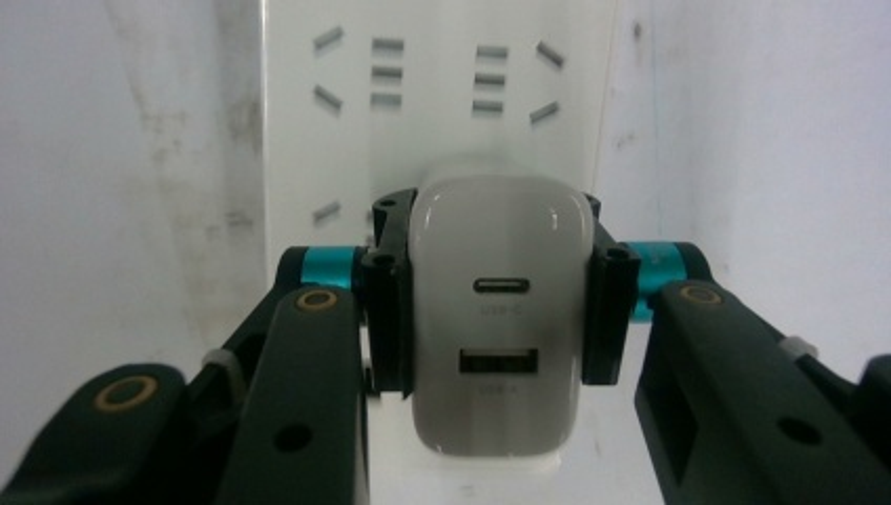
From one end to the other, the white charger is roughly 4.1 centimeters.
Width-wise, the white charger comes in at 2.4 centimeters.
The depth of the white charger is 6.3 centimeters.
